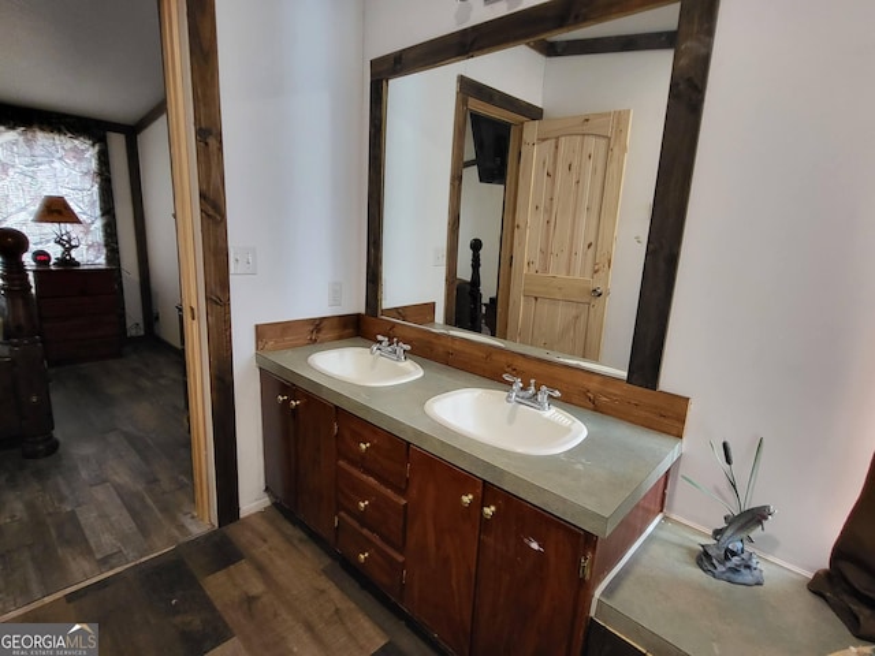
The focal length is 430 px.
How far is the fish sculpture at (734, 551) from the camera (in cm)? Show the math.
Opposite edges: (748, 507), (748, 586)
Real span ≈ 20.9 cm
Span in pixels = 586 - 507 = 79 px
Depth = focal length × real span / span in pixels = 430 × 20.9 / 79 = 113.8 cm
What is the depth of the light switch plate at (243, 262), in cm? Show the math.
Opposite edges: (243, 246), (243, 275)
Real span ≈ 12.4 cm
Span in pixels = 275 - 246 = 29 px
Depth = focal length × real span / span in pixels = 430 × 12.4 / 29 = 183.9 cm
